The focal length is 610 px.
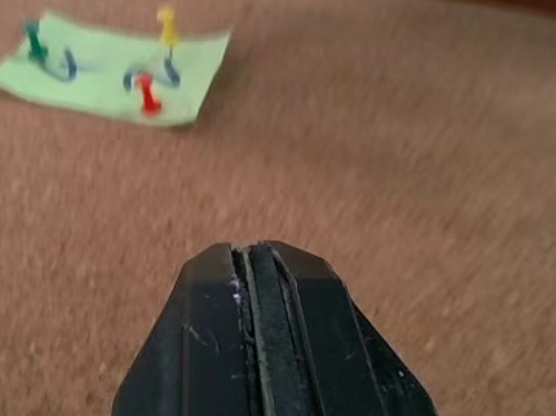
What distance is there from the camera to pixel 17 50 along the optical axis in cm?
22.1

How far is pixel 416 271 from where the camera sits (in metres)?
0.168

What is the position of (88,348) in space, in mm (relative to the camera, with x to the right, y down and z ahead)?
(-44, 33, 137)

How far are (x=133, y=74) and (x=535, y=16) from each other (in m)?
0.188

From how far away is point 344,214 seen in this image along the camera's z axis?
0.590 ft

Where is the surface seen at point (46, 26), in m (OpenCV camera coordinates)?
(-0.092, -0.073, 0.232)

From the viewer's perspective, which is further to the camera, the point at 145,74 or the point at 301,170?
the point at 145,74

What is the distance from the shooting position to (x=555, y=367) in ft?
0.499

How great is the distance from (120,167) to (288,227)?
2.15 inches

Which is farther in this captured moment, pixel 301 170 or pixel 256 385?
pixel 301 170

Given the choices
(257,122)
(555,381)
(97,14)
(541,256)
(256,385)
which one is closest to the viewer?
(256,385)

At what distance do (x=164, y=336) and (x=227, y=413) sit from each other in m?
0.015

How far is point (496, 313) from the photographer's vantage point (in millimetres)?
162

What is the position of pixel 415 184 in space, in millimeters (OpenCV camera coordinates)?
(41, -7, 193)

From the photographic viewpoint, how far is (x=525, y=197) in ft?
0.641

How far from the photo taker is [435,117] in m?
0.221

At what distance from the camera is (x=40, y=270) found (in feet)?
0.492

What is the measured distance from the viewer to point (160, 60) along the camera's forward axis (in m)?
0.225

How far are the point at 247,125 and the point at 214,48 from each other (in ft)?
0.148

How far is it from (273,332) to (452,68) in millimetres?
200

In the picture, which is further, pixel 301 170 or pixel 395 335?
pixel 301 170

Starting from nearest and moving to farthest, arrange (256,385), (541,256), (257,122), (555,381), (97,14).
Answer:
(256,385), (555,381), (541,256), (257,122), (97,14)
